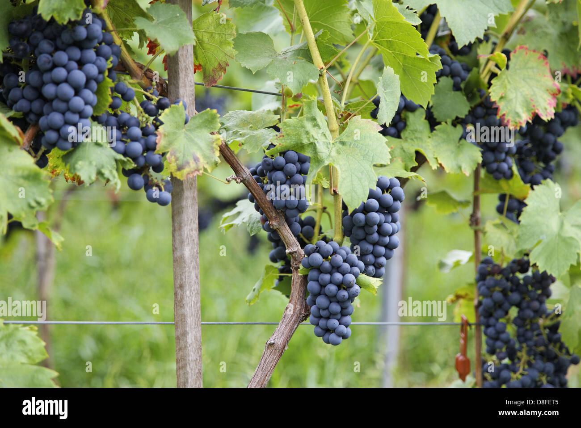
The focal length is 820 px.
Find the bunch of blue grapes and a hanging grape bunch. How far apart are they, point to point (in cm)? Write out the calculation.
Bunch of blue grapes: at (140, 139), depth ~ 77.0 cm
Hanging grape bunch: at (283, 195), depth ~ 82.5 cm
Offset across the image ~ 14.3 cm
Depth offset = 82.5 - 77.0 = 5.5 cm
Distance = sqrt(offset across the image**2 + depth offset**2) = sqrt(14.3**2 + 5.5**2) = 15.3 cm
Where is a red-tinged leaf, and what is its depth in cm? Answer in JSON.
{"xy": [524, 89], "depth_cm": 99.1}
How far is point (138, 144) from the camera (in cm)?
76.2
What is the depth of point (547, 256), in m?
0.979
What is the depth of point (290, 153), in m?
0.824
